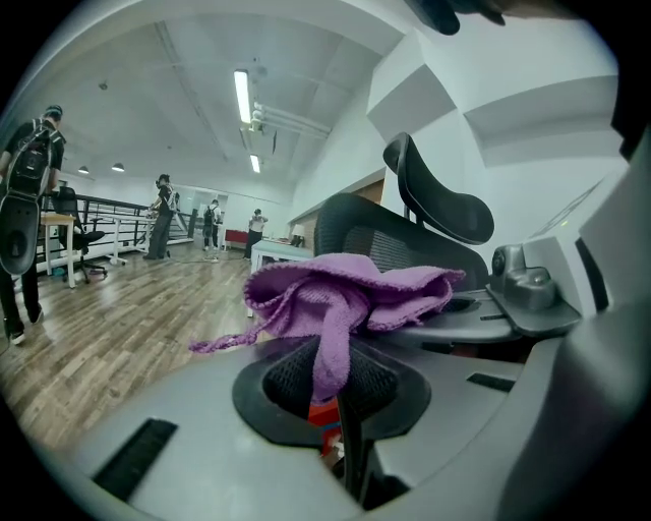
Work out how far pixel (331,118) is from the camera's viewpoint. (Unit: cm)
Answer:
199.6
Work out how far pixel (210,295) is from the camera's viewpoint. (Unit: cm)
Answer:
169.2
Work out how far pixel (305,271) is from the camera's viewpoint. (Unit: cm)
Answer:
8.2
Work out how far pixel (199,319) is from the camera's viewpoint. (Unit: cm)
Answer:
121.6
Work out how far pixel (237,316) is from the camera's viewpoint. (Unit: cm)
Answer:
145.6
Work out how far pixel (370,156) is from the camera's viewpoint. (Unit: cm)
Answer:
95.1
